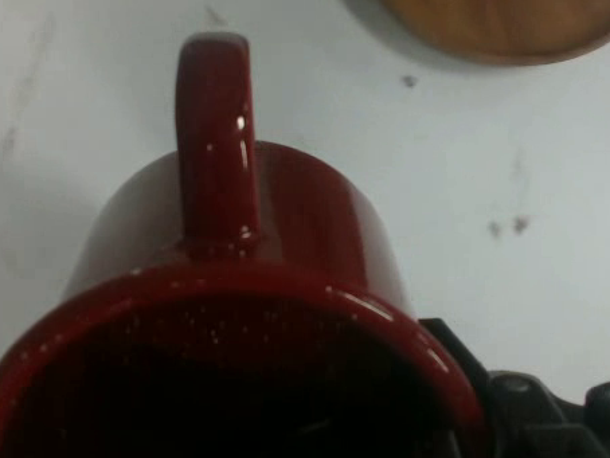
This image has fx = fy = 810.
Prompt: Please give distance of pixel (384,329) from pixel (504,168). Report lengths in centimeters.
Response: 24.9 cm.

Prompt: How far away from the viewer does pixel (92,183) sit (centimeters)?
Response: 33.7 cm.

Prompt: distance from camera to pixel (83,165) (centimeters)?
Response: 33.7 cm.

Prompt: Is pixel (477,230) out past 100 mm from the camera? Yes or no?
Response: Yes.

